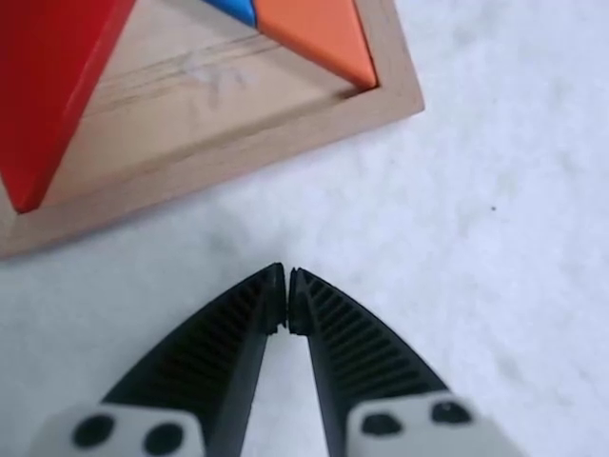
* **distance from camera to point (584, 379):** 162 mm
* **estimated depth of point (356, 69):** 139 mm
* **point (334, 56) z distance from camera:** 138 mm
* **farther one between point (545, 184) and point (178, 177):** Point (545, 184)
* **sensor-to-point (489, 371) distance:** 158 mm
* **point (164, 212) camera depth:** 145 mm
